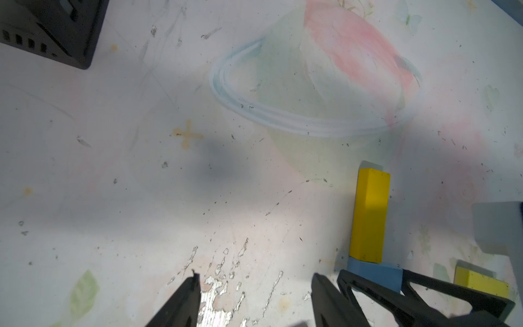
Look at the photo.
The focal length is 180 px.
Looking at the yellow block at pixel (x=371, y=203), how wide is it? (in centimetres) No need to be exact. 3 centimetres.
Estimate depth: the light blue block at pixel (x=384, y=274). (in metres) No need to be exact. 0.19 metres.
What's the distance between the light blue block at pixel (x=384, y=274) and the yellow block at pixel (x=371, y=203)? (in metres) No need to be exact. 0.07 metres.
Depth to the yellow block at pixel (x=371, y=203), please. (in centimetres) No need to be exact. 19 centimetres.
